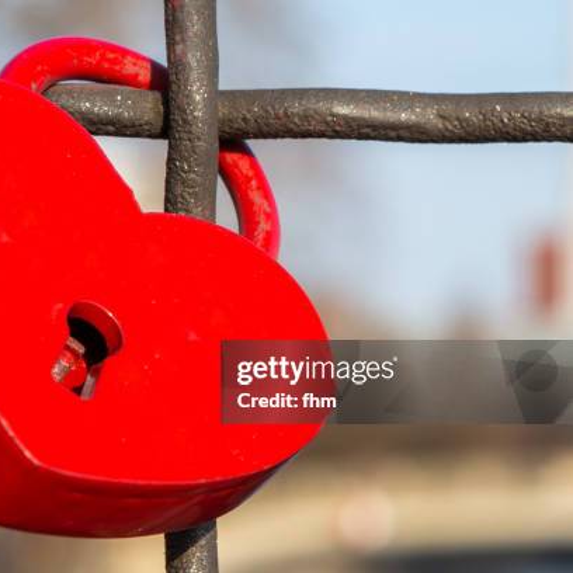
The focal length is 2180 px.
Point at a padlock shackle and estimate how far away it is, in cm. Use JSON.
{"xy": [150, 77], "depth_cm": 23.2}
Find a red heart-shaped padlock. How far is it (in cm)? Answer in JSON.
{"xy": [13, 301], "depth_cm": 19.3}
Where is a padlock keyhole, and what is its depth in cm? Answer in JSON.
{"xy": [86, 347], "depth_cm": 20.3}
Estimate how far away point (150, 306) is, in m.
0.203
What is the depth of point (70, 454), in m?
0.191
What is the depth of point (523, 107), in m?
0.231
